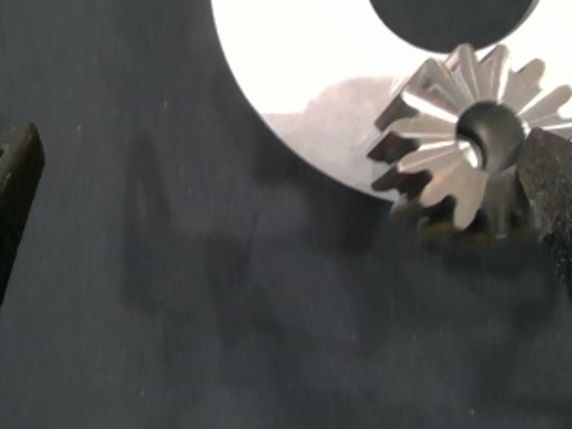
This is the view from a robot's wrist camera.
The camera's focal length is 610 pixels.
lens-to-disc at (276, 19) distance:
17.3 centimeters
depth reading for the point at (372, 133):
17.8 centimeters
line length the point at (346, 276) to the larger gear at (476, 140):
7.4 centimeters
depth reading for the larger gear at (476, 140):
13.6 centimeters
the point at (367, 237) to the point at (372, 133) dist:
3.4 centimeters
